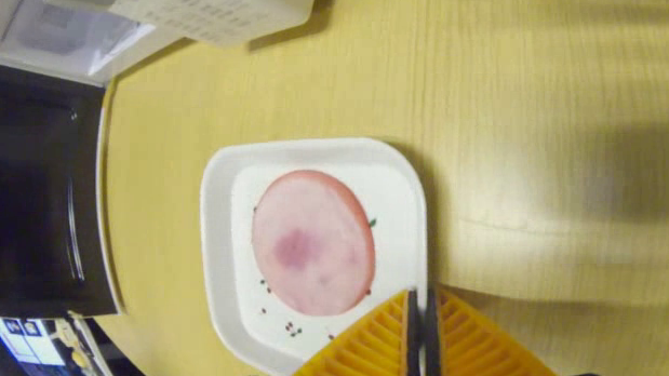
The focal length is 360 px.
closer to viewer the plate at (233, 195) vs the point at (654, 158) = the point at (654, 158)
